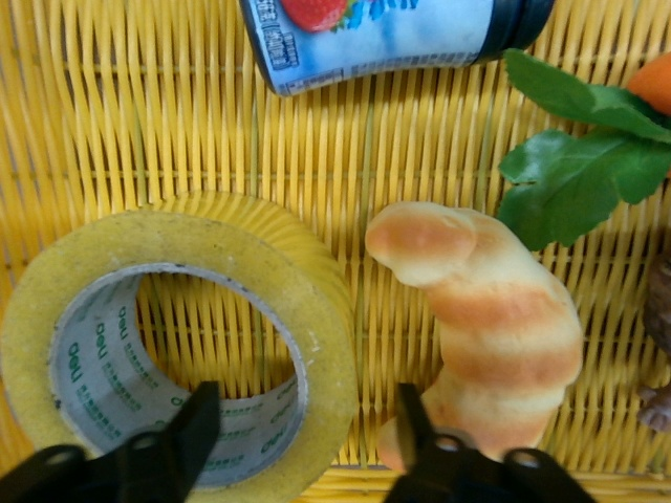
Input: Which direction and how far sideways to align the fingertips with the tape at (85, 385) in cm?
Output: left: 7.9
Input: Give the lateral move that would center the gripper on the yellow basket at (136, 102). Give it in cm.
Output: left: 6.4
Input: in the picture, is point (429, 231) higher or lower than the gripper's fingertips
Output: higher
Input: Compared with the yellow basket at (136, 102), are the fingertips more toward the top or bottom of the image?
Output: bottom
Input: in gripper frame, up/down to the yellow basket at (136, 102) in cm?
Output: up: 11.7
